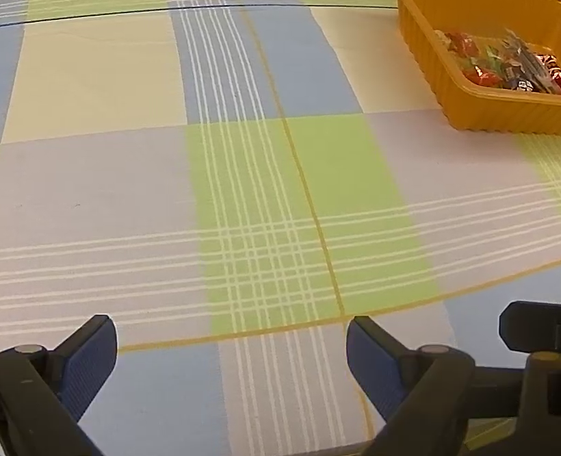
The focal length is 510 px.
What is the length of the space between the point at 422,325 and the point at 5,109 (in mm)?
355

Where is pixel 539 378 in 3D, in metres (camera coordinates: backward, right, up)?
(-0.083, 0.048, -0.028)

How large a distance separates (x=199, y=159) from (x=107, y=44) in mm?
170

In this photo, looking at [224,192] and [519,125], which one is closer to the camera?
[224,192]

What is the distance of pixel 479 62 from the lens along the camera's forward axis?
475mm

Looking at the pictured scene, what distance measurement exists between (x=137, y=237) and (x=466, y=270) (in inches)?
8.87

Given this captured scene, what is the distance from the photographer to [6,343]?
261 millimetres

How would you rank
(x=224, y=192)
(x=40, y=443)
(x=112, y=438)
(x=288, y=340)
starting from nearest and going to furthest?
(x=40, y=443), (x=112, y=438), (x=288, y=340), (x=224, y=192)

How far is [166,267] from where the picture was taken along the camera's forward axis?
31.0 cm

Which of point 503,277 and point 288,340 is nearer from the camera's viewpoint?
point 288,340

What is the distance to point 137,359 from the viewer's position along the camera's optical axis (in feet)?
0.893

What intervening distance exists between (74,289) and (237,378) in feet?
0.366

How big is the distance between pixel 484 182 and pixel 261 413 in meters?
0.260

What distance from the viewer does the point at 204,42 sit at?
45.1 centimetres

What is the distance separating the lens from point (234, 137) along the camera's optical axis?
0.383m

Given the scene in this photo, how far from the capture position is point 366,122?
41.7 cm

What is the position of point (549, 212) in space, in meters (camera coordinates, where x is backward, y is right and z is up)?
(-0.389, 0.227, 0.010)

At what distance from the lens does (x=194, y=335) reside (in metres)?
0.286

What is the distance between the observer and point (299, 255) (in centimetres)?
33.1

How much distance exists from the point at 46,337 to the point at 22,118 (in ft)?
0.632

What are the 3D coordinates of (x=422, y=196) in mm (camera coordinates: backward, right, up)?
(-377, 108, 23)

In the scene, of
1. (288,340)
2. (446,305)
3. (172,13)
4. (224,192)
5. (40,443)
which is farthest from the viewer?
(172,13)

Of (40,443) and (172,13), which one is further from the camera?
(172,13)
